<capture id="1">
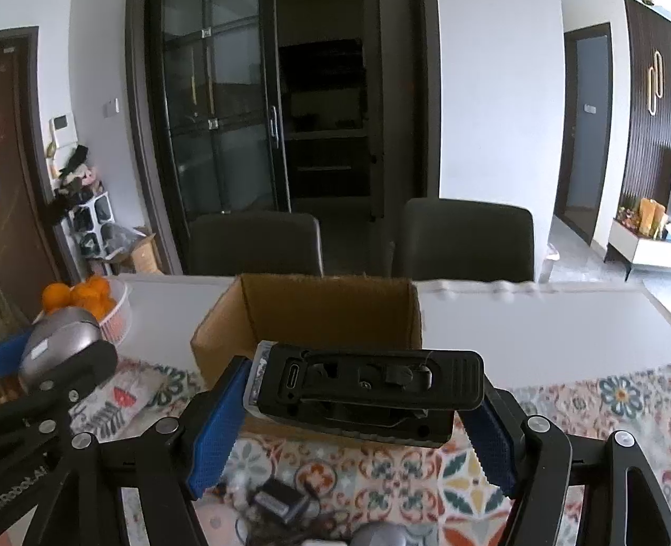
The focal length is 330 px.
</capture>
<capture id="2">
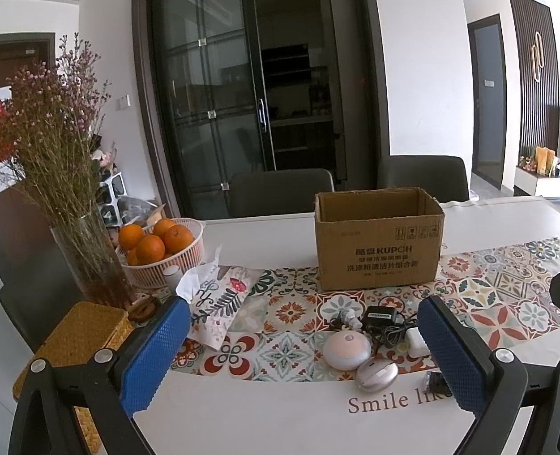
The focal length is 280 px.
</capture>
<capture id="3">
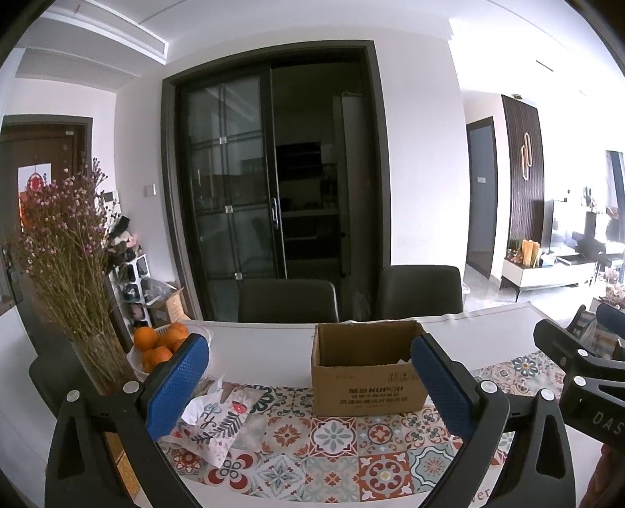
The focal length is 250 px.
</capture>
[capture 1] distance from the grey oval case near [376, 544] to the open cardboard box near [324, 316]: 292 mm
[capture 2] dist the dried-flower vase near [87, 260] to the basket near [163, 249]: 193 mm
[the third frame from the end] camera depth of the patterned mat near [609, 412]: 315 mm
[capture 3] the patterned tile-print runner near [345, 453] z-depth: 340 mm
